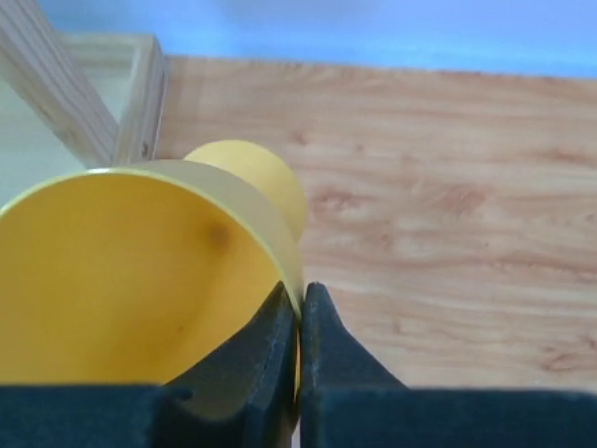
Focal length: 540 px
> Depth check: is the spot at (246, 305) in front of the spot at (403, 283) from the camera's point of view?
Options: No | Yes
Yes
> Please verify whether the lens is less than 200 millimeters from the spot at (326, 337).
Options: No | Yes
Yes
> How far is the spot at (555, 412) from me, looking through this camera?
Options: 22 millimeters | 47 millimeters | 15 millimeters | 32 millimeters
32 millimeters
